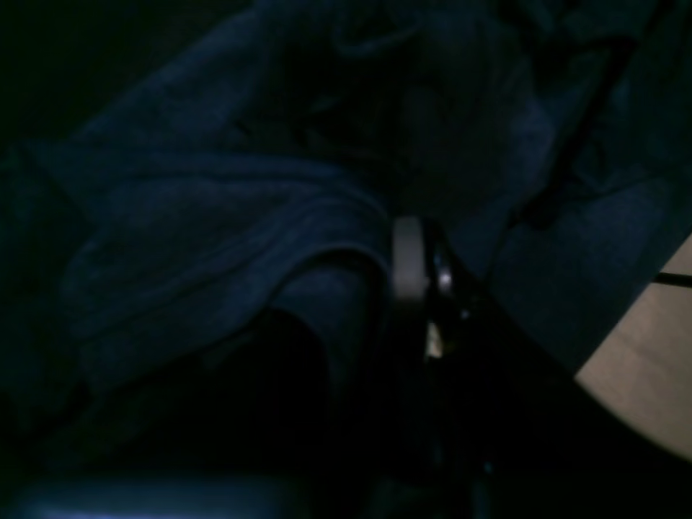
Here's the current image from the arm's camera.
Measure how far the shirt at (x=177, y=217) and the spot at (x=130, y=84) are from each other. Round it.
4 centimetres
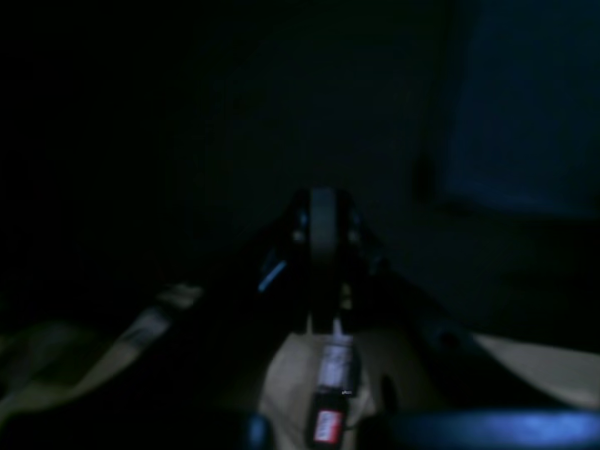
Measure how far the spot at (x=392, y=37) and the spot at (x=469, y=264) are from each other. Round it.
14 centimetres
